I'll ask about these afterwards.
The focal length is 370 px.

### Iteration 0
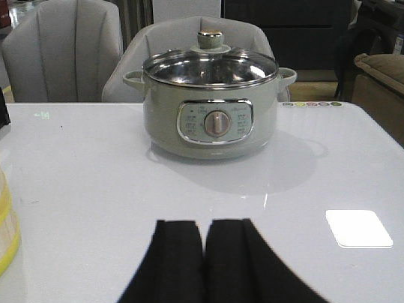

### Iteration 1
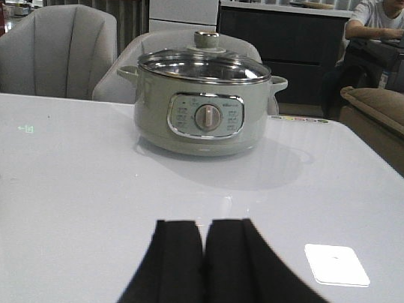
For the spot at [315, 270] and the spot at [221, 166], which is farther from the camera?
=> the spot at [221, 166]
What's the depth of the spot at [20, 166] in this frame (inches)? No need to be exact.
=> 22 in
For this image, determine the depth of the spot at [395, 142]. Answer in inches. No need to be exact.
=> 51 in
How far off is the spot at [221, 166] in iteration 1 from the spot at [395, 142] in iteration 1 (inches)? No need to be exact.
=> 37 in
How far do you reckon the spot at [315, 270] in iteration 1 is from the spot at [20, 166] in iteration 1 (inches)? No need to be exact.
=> 17 in
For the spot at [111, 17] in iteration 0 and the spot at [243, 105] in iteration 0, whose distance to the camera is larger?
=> the spot at [111, 17] in iteration 0
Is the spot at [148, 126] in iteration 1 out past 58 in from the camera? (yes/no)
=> no
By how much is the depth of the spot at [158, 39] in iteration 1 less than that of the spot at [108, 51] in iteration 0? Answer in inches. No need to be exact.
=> 13 in
